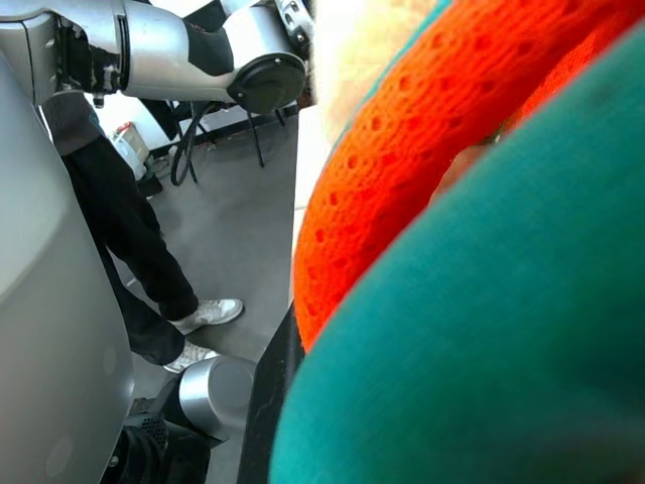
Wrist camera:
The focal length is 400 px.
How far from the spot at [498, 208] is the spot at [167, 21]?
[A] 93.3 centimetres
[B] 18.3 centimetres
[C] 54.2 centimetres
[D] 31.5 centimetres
D
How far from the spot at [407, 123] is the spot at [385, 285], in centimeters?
2.2 centimetres
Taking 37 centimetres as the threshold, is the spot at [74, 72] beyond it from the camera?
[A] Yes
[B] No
B
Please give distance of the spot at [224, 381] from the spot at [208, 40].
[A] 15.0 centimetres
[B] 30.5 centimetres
B
